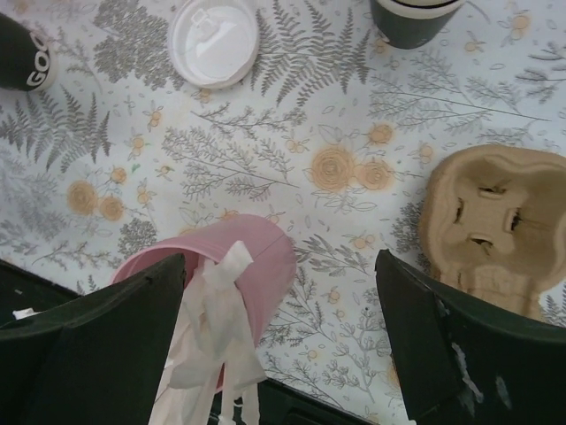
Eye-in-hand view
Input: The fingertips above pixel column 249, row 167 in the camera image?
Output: No.
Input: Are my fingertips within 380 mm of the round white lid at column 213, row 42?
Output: Yes.
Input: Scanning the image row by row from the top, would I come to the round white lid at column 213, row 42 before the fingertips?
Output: Yes.
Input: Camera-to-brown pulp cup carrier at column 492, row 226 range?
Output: About 290 mm.
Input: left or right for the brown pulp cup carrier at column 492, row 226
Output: Right.
